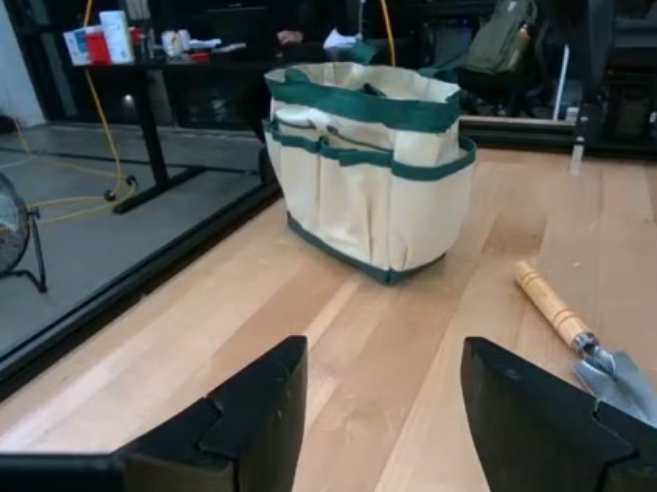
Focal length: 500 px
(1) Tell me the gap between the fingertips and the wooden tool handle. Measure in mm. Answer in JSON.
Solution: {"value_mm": 258}
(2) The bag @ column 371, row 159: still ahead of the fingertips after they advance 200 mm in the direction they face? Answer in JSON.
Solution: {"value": true}
